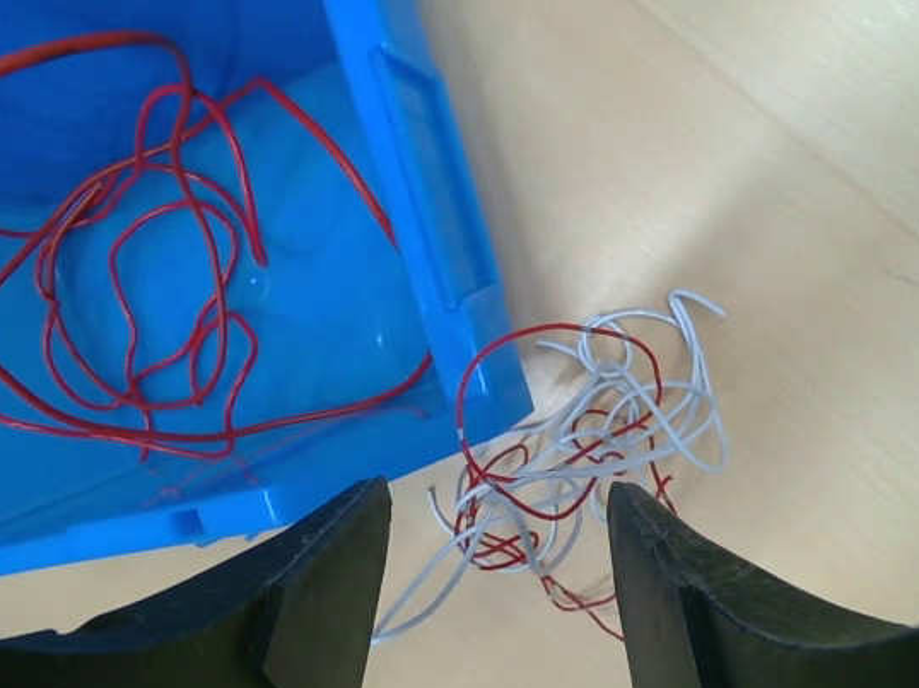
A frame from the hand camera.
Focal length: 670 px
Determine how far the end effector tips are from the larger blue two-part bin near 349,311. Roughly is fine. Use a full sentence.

Measured from the fingertips, the larger blue two-part bin near 349,311 is 14 centimeters away.

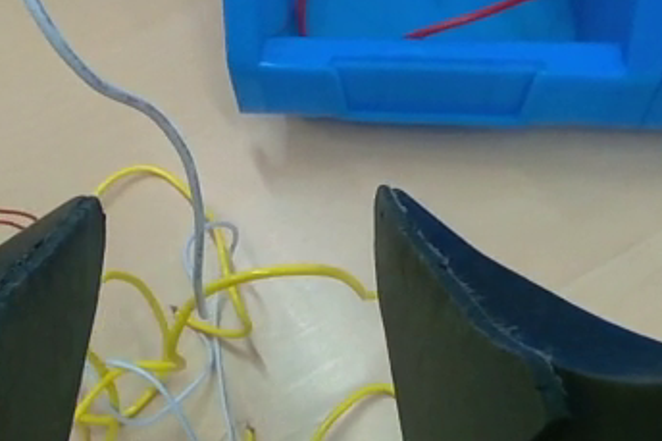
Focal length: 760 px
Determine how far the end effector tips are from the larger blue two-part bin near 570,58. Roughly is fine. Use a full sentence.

Measured from the fingertips, the larger blue two-part bin near 570,58 is 16 centimeters away.

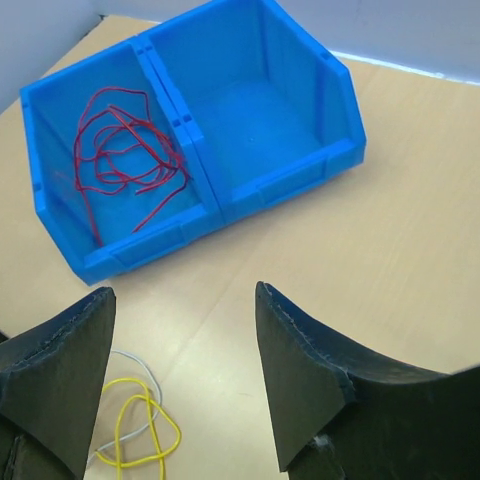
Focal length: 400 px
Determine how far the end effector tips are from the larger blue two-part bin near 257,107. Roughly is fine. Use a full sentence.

Measured from the fingertips, the larger blue two-part bin near 257,107 is 40 centimeters away.

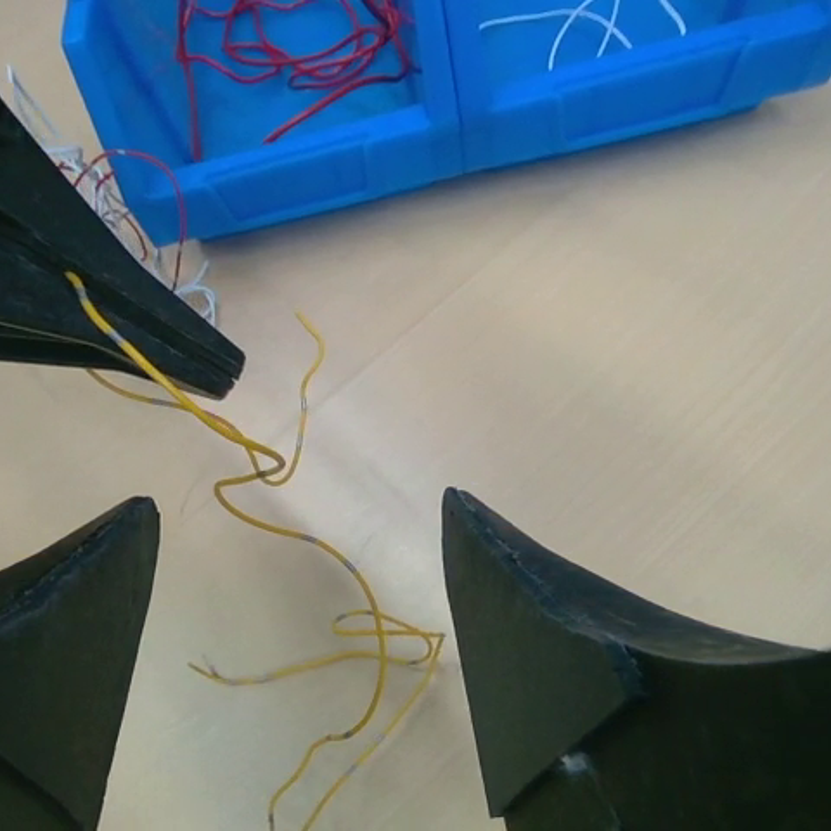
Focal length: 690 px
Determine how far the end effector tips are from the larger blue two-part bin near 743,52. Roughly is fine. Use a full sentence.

Measured from the fingertips, the larger blue two-part bin near 743,52 is 26 centimeters away.

